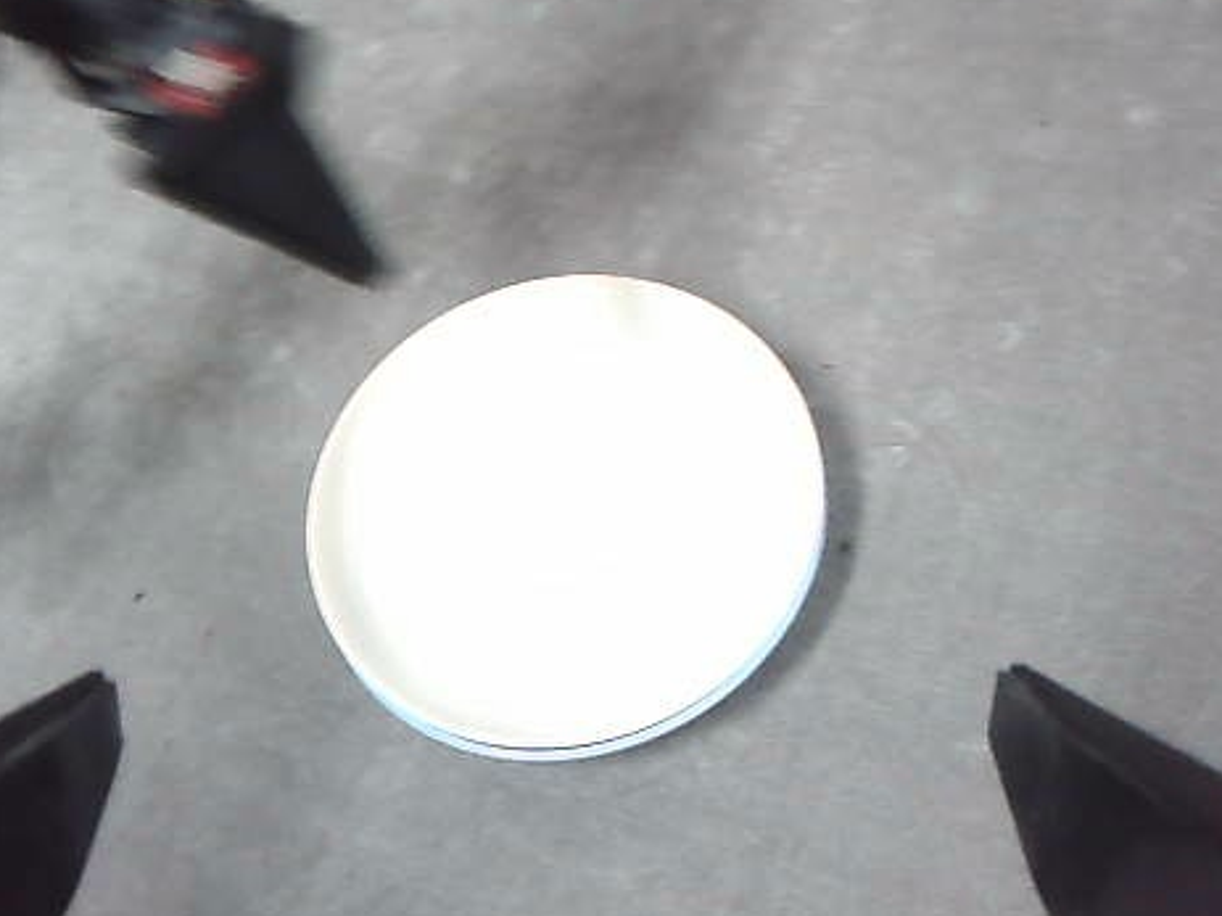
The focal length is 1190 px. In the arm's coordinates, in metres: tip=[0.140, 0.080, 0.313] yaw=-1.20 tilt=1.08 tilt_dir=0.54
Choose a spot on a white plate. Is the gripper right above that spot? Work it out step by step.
White plate: at (566, 513)
Spot straight below the gripper: below the image
Offset right in the image ≈ -0.077 m
Offset up in the image ≈ 0.221 m
Image right, in the arm's axes = (cos(yaw), sin(yaw)) = (cos(-1.20), sin(-1.20)) = (0.362, -0.932)
Image up, in the arm's axes = (-sin(yaw), cos(yaw)) = (0.932, 0.362)
Move = offset right · image right + offset up · image up = -0.077 · (0.362, -0.932) + 0.221 · (0.932, 0.362) = (0.178, 0.152) m
New position = tip + move = (0.140, 0.080) + (0.178, 0.152) = (0.318, 0.232) m
Distance to move = √(0.178² + 0.152²) = 0.234 m
Lined up (within 0.02 m)? 0.234 ≥ 0.02, so no
